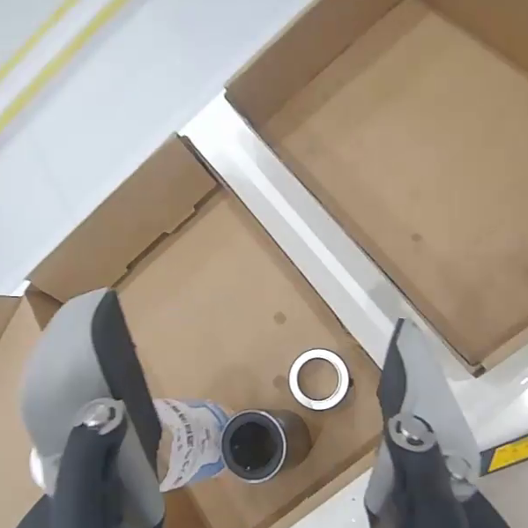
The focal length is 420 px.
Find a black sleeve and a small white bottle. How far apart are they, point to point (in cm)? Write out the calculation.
Black sleeve: at (256, 445), depth ≈ 30.2 cm
Small white bottle: at (186, 442), depth ≈ 28.2 cm
Difference across the image ≈ 4.8 cm
Depth difference = 30.2 − 28.2 = 2.0 cm
Total distance = √(difference across the image² + depth difference²) = √(4.8² + 2.0²) = 5.2 cm
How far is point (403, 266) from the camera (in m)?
0.350
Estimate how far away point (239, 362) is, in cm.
38.6
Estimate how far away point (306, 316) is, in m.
0.371
